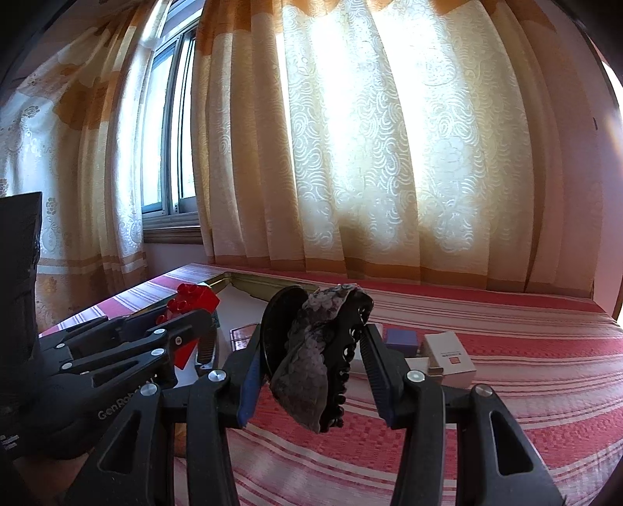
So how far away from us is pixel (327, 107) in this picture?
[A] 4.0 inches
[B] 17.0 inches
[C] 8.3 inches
[B] 17.0 inches
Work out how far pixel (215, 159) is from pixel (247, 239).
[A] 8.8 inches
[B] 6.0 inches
[A] 8.8 inches
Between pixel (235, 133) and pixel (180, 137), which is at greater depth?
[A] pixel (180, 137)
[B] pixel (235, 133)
[A] pixel (180, 137)
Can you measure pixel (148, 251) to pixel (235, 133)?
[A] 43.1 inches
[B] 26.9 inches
[B] 26.9 inches
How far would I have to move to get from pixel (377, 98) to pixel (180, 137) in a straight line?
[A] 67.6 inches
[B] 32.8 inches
[B] 32.8 inches
